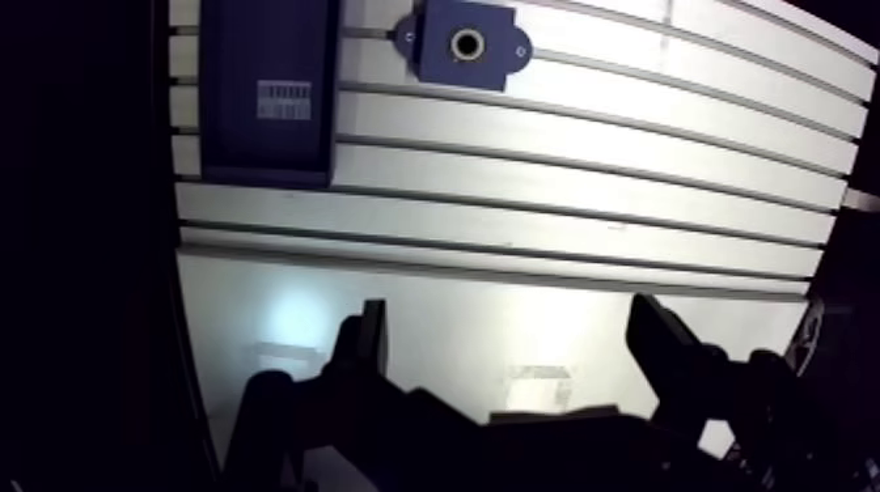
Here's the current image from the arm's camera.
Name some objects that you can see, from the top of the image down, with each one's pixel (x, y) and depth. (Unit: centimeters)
blue mounting block: [447, 42], 39.3 cm
blue mounting block: [269, 73], 41.8 cm

